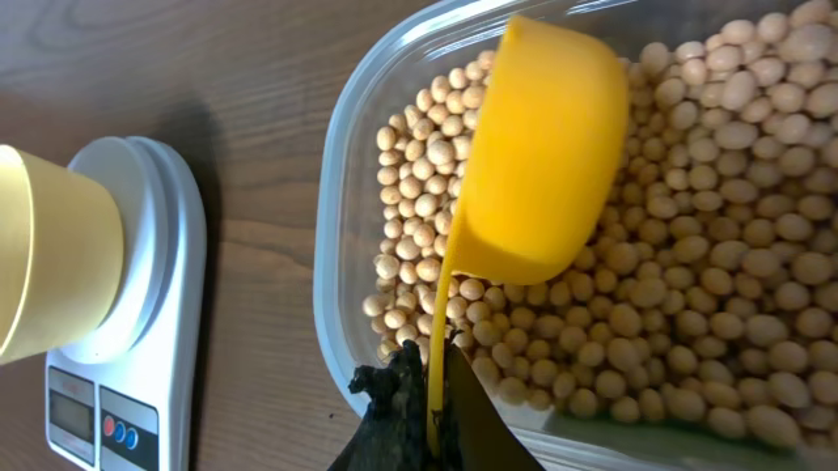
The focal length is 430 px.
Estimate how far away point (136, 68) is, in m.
0.34
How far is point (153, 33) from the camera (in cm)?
32.9
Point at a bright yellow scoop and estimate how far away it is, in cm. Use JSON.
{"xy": [554, 113], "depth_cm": 8.8}
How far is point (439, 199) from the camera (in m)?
0.12
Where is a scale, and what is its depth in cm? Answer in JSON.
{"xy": [118, 373], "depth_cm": 25.8}
